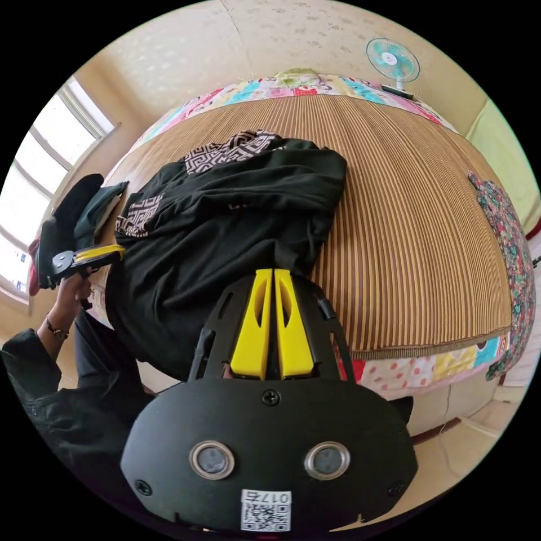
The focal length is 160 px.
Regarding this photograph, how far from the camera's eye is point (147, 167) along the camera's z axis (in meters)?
0.396

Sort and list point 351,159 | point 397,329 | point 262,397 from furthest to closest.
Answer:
point 351,159 → point 397,329 → point 262,397

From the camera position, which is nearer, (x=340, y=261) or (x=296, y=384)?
(x=296, y=384)

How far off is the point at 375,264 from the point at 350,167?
175mm

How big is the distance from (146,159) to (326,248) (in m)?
0.791

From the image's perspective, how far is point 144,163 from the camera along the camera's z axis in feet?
1.390

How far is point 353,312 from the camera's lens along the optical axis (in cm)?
14.8

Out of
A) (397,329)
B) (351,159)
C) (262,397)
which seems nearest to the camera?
(262,397)

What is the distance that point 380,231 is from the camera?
0.538 feet

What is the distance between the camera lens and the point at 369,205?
0.582 ft

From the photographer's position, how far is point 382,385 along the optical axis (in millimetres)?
124

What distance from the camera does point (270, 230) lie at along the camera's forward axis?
177 mm

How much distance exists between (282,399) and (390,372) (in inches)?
6.70

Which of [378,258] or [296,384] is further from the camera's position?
[378,258]

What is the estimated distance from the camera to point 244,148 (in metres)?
0.276

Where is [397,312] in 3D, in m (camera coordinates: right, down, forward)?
(0.141, 0.039, 0.134)

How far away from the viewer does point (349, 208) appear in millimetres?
183

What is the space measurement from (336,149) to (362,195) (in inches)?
5.09

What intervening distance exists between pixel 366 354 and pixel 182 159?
1.778 feet

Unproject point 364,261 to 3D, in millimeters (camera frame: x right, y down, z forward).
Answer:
(111, -17, 160)

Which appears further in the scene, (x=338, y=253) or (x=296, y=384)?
(x=338, y=253)

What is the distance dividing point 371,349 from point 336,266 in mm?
99

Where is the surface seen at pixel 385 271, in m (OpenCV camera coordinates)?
(0.135, -0.005, 0.150)
